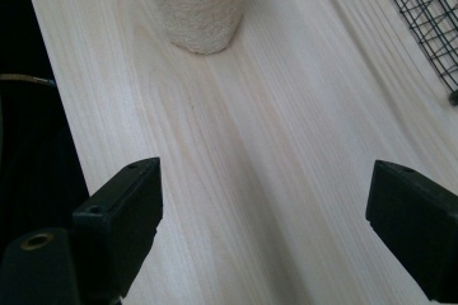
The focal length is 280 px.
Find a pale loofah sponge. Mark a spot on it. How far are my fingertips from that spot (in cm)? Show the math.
Where the fingertips would meet: pixel (259, 168), depth: about 11.2 cm
Pale loofah sponge: pixel (201, 22), depth: about 16.5 cm
Ahead = object depth - fingertip depth = 16.5 - 11.2 = 5.3 cm
Right of the fingertips: about -3.0 cm
Down from the fingertips: about -8.4 cm
Total distance = sqrt(ahead^2 + right^2 + down^2) = sqrt(5.3^2 + (-3.0)^2 + (-8.4)^2) = 10.4 cm
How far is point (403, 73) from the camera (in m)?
0.184
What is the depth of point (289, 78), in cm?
18.9
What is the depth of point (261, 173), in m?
0.177
